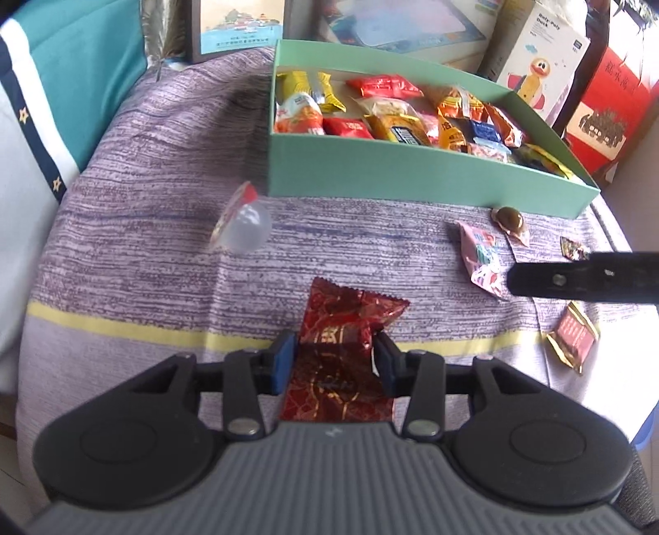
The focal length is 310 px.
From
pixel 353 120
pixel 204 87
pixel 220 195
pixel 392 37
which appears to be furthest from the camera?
pixel 392 37

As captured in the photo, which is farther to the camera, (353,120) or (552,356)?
(353,120)

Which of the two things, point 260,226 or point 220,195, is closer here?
point 260,226

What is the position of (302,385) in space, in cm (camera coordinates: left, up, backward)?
(1.4, -5.7, -13.5)

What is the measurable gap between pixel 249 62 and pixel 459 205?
343mm

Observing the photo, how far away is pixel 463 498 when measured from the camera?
1.49 inches

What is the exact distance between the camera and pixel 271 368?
9.7 centimetres

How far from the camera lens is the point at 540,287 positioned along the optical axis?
0.122 meters

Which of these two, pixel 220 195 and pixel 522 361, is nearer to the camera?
pixel 522 361

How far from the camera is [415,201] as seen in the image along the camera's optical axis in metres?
0.254

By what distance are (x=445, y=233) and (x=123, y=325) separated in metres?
0.245

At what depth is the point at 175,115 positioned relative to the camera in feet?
0.798

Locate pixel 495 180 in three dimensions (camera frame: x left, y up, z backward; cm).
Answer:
(-14.4, 7.5, -23.7)

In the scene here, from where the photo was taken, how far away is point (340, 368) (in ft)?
0.454

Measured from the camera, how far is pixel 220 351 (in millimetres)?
158

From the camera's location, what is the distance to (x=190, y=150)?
24.5 cm

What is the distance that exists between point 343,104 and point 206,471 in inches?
14.09

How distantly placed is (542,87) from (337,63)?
391mm

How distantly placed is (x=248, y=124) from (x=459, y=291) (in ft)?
0.817

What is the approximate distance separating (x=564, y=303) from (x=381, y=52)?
36.8 cm

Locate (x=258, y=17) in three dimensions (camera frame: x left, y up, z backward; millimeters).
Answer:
(117, 388, -355)

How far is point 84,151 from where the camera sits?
0.807 feet

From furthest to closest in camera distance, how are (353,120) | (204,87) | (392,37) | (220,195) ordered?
1. (392,37)
2. (204,87)
3. (353,120)
4. (220,195)
